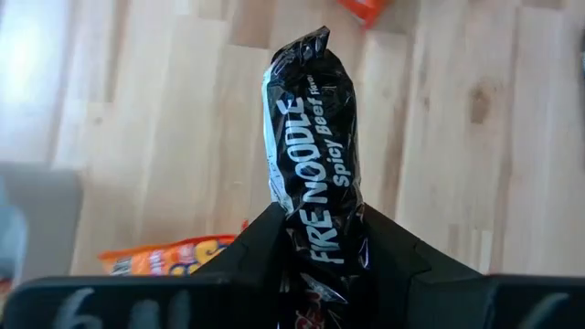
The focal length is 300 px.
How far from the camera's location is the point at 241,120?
10.39 inches

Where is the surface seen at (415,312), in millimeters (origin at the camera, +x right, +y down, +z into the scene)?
(24, 29, 58)

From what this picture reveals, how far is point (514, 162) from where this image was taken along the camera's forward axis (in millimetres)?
263

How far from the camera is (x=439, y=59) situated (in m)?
0.267

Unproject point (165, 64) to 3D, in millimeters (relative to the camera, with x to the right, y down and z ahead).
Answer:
(-116, -93, 266)

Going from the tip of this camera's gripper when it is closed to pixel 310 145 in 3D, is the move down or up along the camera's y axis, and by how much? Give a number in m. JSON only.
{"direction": "up", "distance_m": 0.025}

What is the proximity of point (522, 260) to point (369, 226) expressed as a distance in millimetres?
258

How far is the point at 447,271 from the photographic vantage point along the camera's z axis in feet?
0.199

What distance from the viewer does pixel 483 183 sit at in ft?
0.859

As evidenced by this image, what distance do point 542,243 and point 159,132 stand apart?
0.354m

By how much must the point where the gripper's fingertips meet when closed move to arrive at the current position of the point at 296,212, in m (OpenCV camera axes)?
(-0.010, -0.006, -0.024)

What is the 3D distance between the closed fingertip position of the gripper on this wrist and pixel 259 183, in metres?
0.157

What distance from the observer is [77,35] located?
26.7 cm

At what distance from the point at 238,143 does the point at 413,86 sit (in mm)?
165

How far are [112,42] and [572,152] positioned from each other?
0.427m

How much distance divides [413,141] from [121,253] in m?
0.260

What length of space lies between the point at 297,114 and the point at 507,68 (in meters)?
0.274

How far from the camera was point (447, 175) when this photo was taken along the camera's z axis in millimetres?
262

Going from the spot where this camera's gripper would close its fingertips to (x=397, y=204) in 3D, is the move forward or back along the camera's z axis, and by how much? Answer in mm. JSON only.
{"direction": "forward", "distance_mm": 151}

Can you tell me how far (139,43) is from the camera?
267 millimetres

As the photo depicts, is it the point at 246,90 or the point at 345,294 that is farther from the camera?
the point at 246,90

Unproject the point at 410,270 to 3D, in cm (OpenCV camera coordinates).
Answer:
(2.4, 2.2, 6.2)

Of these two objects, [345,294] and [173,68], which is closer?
[345,294]

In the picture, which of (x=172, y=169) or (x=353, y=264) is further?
(x=172, y=169)

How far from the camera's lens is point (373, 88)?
0.266 meters
